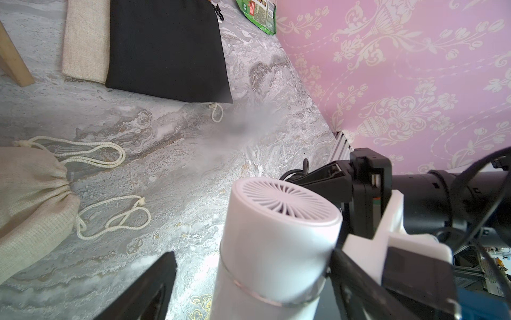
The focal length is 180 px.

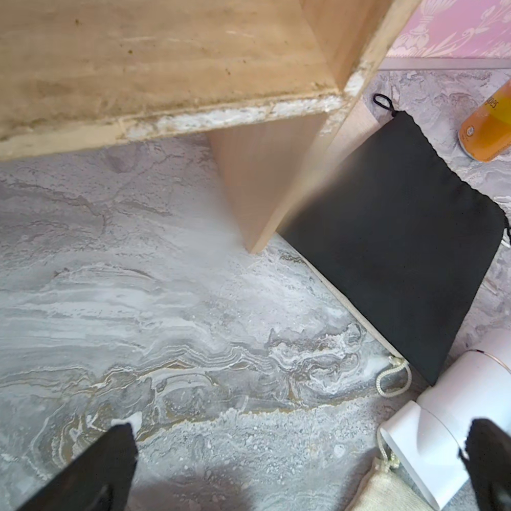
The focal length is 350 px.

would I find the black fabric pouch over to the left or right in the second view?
right
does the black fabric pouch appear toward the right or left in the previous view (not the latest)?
left
